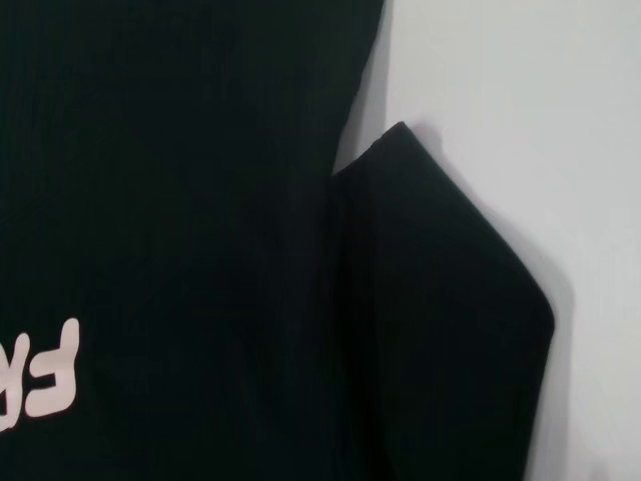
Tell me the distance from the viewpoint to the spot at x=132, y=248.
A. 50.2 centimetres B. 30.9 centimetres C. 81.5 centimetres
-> B
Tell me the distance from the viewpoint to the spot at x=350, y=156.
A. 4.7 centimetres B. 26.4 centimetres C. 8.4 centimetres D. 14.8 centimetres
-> B
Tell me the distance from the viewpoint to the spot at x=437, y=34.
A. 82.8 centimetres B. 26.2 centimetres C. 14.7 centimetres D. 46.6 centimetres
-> B
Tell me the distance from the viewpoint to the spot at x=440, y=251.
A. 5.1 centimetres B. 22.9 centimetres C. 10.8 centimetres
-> B
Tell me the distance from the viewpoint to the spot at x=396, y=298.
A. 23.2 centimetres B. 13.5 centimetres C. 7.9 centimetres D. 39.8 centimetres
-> A
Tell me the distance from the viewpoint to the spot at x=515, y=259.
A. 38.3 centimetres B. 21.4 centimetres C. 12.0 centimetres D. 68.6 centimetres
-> B
